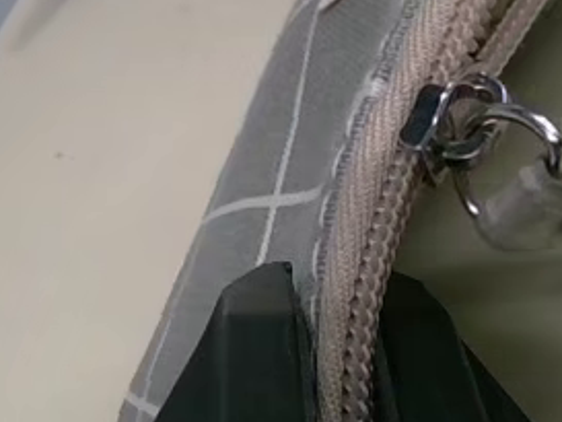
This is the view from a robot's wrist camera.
Could you estimate how far point (79, 159) is from the camera?
about 31.6 centimetres
distance from camera to point (451, 25)?
about 7.7 centimetres
What depth would a depth sensor at the camera report for point (248, 396)?
about 6.6 centimetres
the depth at point (466, 159)?
about 8.0 centimetres
Compute the depth of point (441, 355) in camera coordinates.
about 7.1 centimetres
